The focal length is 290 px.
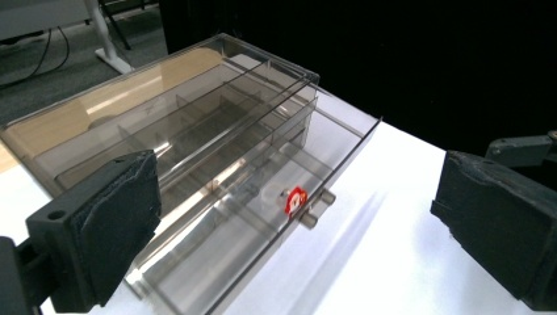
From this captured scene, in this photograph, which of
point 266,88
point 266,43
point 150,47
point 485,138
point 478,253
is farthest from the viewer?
point 150,47

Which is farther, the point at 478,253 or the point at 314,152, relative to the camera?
the point at 314,152

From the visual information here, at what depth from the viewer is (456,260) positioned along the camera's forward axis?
0.907 feet

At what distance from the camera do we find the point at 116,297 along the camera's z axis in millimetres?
226

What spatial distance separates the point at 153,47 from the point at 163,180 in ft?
6.10

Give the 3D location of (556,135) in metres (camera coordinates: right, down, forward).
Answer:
(0.211, -0.017, 0.215)

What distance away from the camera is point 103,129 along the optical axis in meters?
0.25

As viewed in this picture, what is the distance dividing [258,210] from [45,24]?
1454mm

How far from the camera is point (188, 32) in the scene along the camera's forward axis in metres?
1.21

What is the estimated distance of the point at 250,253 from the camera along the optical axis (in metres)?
0.26

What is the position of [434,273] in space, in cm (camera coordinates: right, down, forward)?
(14.5, 10.9, 26.5)

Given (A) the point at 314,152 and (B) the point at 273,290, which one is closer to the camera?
(B) the point at 273,290

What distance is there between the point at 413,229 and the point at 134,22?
2253mm

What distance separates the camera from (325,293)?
0.24 metres

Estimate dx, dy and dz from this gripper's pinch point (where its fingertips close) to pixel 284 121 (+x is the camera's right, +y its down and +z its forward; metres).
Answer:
(-0.004, -0.043, 0.163)

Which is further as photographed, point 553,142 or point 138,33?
point 138,33

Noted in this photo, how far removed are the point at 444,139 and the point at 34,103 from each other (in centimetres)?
177.9

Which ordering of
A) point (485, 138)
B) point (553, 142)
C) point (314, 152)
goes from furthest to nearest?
1. point (485, 138)
2. point (314, 152)
3. point (553, 142)

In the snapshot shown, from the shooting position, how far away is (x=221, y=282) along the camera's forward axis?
0.794 feet

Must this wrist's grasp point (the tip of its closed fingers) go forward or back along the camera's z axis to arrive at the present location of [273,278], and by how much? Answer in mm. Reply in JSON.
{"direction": "forward", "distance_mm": 135}

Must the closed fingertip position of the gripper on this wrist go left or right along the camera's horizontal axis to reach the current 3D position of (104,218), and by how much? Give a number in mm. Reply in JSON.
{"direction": "left", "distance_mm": 51}

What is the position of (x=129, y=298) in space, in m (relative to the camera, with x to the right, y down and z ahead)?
(-0.120, 0.113, 0.227)

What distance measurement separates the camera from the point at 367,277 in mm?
257

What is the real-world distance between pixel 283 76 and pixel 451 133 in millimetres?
884

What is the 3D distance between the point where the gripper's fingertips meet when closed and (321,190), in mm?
96

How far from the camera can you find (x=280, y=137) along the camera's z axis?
0.27m

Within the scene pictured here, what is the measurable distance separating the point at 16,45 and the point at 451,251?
229.8cm
